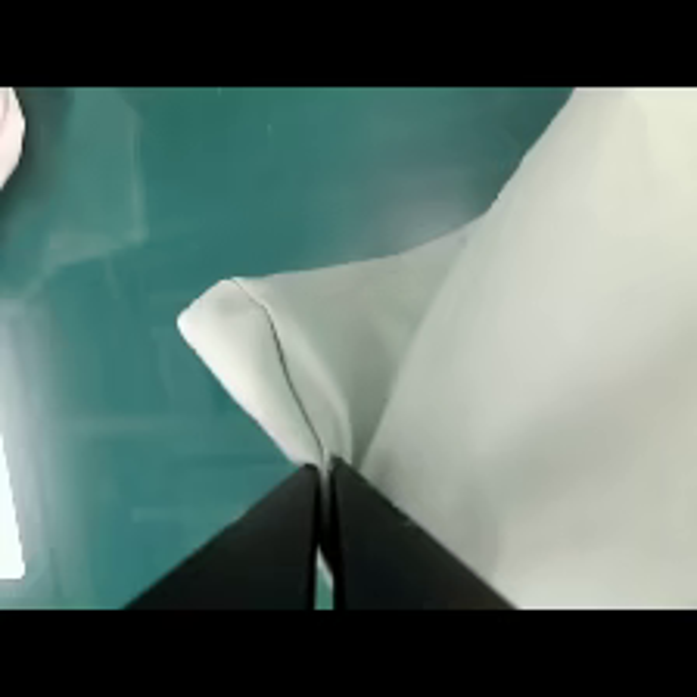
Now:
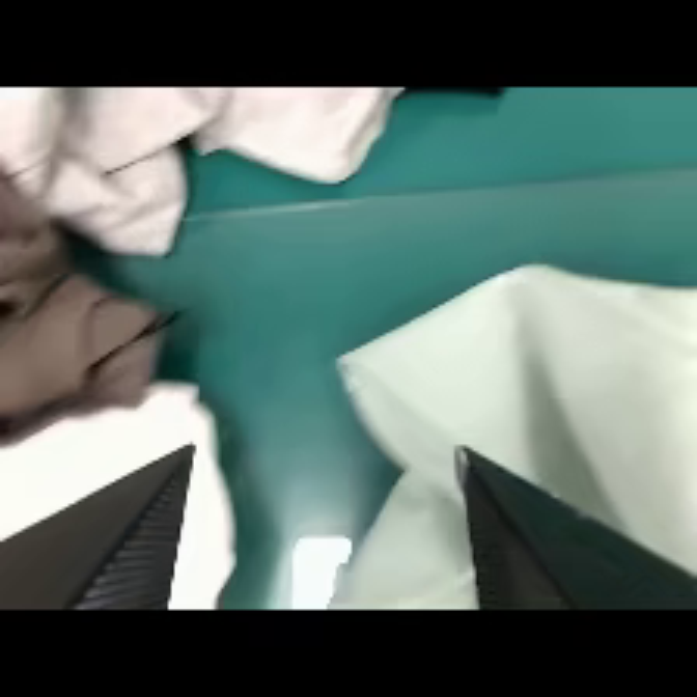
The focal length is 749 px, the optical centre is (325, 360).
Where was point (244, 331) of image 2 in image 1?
out of view
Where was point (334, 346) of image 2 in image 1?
out of view
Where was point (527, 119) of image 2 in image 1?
out of view
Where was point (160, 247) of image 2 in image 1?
out of view
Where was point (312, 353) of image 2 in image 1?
out of view
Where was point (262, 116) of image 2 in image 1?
out of view
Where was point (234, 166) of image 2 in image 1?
out of view
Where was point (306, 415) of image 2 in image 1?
out of view
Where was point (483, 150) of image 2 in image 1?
out of view
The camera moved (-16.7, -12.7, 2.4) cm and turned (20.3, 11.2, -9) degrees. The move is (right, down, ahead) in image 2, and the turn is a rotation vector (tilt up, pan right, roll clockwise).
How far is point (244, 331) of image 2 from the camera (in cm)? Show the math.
Same point in image 1: out of view, so can't triangulate
Depth by eye ≈ 41.3 cm
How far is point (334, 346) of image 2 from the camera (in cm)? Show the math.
Same point in image 1: out of view, so can't triangulate
Depth by eye ≈ 40.2 cm
